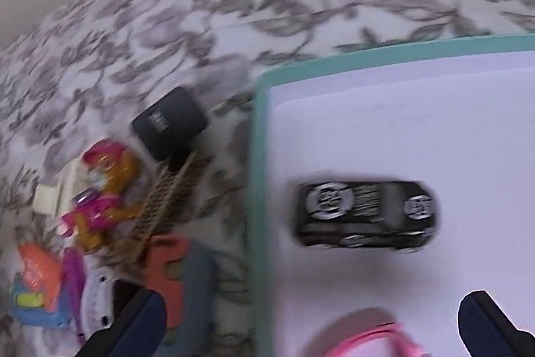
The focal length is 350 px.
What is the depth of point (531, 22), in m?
0.212
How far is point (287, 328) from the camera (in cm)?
16.6
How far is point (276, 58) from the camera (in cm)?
24.1
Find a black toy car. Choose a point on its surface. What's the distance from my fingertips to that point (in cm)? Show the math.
Where the fingertips would meet: pixel (312, 285), depth ≈ 12.9 cm
Black toy car: pixel (336, 213), depth ≈ 15.6 cm
Forward = object depth - fingertip depth = 15.6 - 12.9 = 2.7 cm
Right of the fingertips ≈ 1.1 cm
Down from the fingertips ≈ -2.5 cm
Total distance = sqrt(forward^2 + right^2 + down^2) = sqrt(2.7^2 + 1.1^2 + (-2.5)^2) = 3.8 cm
